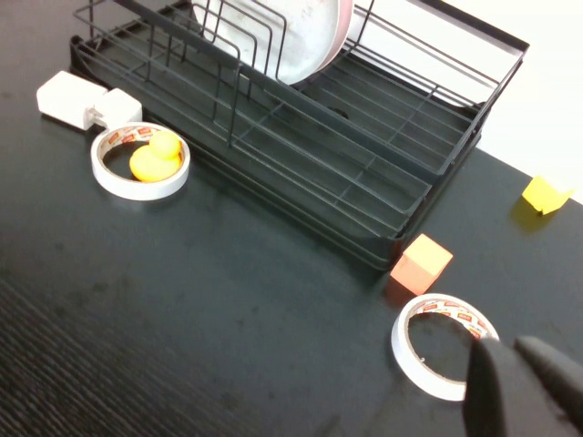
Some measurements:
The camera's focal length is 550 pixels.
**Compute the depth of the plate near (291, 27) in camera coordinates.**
Roughly 0.672m from the viewpoint.

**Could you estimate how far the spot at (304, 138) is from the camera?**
Close to 0.630m.

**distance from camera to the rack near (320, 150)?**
Close to 0.624m.

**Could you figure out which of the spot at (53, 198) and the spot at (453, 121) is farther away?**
Looks like the spot at (453, 121).

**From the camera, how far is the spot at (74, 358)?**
The spot at (74, 358) sits about 0.416m away.

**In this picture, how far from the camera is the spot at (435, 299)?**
Close to 0.506m.

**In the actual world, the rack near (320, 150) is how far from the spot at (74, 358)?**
Straight line: 0.341m.

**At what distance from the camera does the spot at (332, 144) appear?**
0.635m, roughly.

